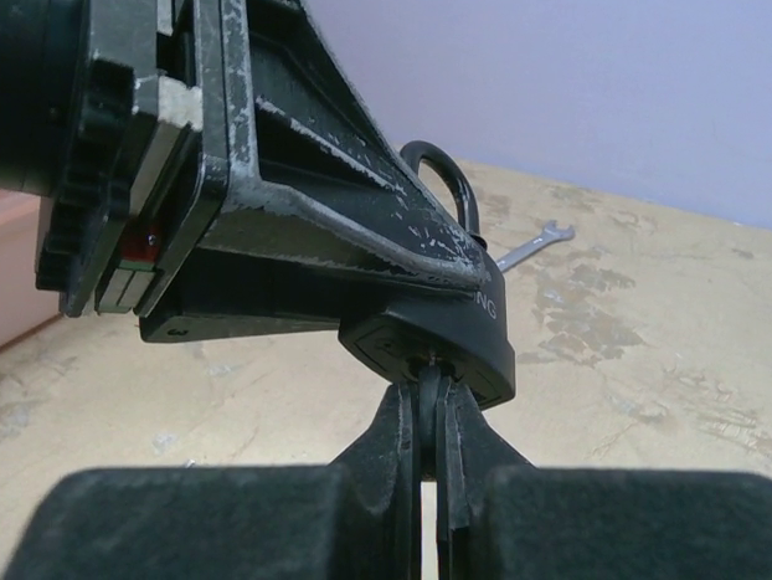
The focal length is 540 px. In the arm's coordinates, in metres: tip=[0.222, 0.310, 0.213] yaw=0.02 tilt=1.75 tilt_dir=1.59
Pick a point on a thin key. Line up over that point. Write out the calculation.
Thin key: pixel (431, 384)
Going straight down, the gripper lands: below the picture
Gap right in the picture ~ 0.000 m
Gap up in the picture ~ -0.009 m (as if seen from straight overhead; perspective puts the point's pixel above the landing spot)
Picture right, in the arm's axes = (cos(yaw), sin(yaw)) = (cos(0.02), sin(0.02)) = (1.000, 0.020)
Picture up, in the arm's axes = (-sin(yaw), cos(yaw)) = (-0.020, 1.000)
Move = gap right * picture right + gap up * picture up = 0.000 * (1.000, 0.020) + (-0.009) * (-0.020, 1.000) = (0.000, -0.009) m
Target = tip + move = (0.222, 0.310) + (0.000, -0.009) = (0.222, 0.301) m
Length of the move = sqrt(0.000**2 + (-0.009)**2) = 0.009 m
Lined up already (within 0.02 m)? 0.009 < 0.02, so yes
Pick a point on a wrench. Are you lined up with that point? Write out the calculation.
Wrench: pixel (536, 244)
Going straight down, the gripper lands: below the picture
Gap right in the picture ~ 0.110 m
Gap up in the picture ~ 0.382 m
Picture right, in the arm's axes = (cos(yaw), sin(yaw)) = (cos(0.02), sin(0.02)) = (1.000, 0.020)
Picture up, in the arm's axes = (-sin(yaw), cos(yaw)) = (-0.020, 1.000)
Move = gap right * picture right + gap up * picture up = 0.110 * (1.000, 0.020) + 0.382 * (-0.020, 1.000) = (0.102, 0.384) m
Target = tip + move = (0.222, 0.310) + (0.102, 0.384) = (0.324, 0.694) m
Length of the move = sqrt(0.102**2 + 0.384**2) = 0.397 m
Lined up (within 0.02 m)? 0.397 >= 0.02, so no
